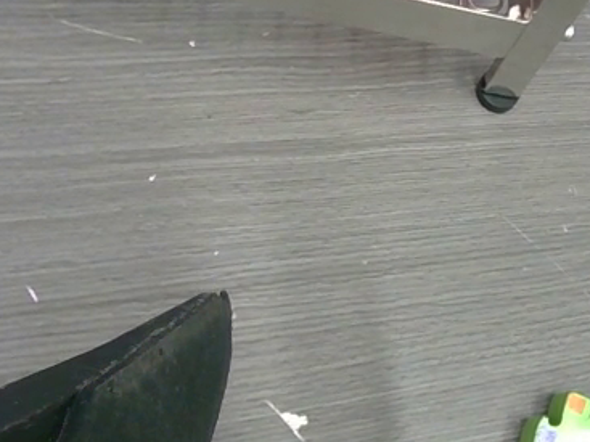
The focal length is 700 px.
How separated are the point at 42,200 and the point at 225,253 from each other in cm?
8.1

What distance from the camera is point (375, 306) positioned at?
324 millimetres

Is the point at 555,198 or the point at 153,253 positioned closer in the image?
the point at 153,253

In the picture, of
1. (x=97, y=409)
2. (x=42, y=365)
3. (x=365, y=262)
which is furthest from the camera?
(x=365, y=262)

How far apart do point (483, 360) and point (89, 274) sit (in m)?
0.18

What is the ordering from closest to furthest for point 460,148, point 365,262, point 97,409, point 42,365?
1. point 97,409
2. point 42,365
3. point 365,262
4. point 460,148

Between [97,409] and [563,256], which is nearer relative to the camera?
[97,409]

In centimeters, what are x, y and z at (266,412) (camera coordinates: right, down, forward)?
(-1.1, 8.3, 30.7)

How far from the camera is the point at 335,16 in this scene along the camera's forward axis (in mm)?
308

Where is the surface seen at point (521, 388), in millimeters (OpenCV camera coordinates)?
(108, 80, 316)

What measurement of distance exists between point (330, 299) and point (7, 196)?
14.6 cm

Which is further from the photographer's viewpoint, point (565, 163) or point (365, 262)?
point (565, 163)

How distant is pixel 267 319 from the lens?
319 mm

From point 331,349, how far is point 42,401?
0.755ft

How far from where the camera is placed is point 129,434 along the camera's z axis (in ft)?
0.35

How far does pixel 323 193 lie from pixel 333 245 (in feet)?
0.09

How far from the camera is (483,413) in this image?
311 millimetres

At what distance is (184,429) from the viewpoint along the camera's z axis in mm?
128

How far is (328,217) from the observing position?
0.34 m

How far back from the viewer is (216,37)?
0.36m

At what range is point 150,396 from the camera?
0.374ft

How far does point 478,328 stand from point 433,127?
0.349ft

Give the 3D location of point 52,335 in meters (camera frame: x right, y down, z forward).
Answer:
(-0.098, 0.047, 0.312)
